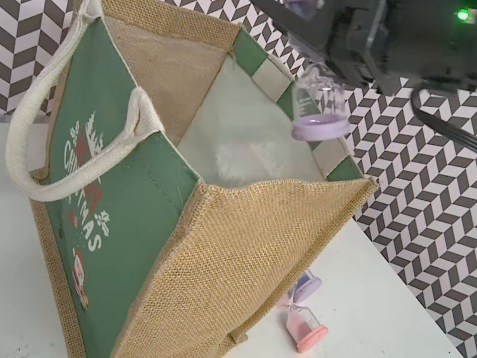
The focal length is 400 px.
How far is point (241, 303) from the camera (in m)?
0.33
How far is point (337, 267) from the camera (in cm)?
61.7
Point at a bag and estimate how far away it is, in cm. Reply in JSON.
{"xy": [187, 208], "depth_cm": 21.3}
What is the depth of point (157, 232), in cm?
23.9
